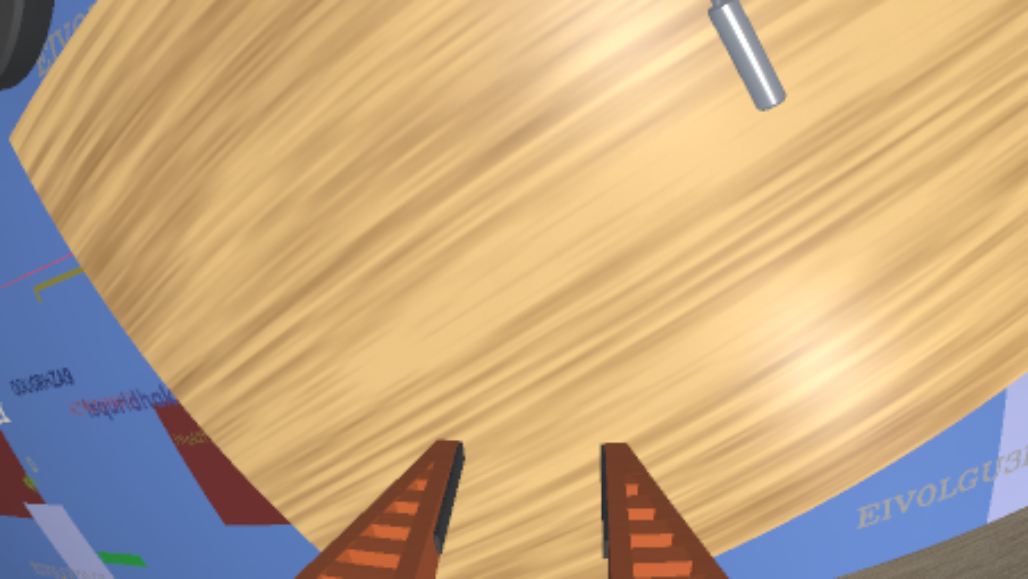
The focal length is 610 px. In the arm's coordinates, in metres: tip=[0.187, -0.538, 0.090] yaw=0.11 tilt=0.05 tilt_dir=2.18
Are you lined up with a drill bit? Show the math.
Drill bit: at (725, 10)
Spot straight below the gripper: (563, 256)
Error right in the image ≈ 0.049 m
Error up in the image ≈ 0.082 m
Image right, in the arm's axes = (cos(yaw), sin(yaw)) = (cos(0.11), sin(0.11)) = (0.994, 0.110)
Image up, in the arm's axes = (-sin(yaw), cos(yaw)) = (-0.110, 0.994)
Move = error right × image right + error up × image up = 0.049 × (0.994, 0.110) + 0.082 × (-0.110, 0.994) = (0.040, 0.087) m
Target = tip + move = (0.187, -0.538) + (0.040, 0.087) = (0.227, -0.451) m
Distance to move = √(0.040² + 0.087²) = 0.096 m
Lined up (within 0.02 m)? 0.096 ≥ 0.02, so no
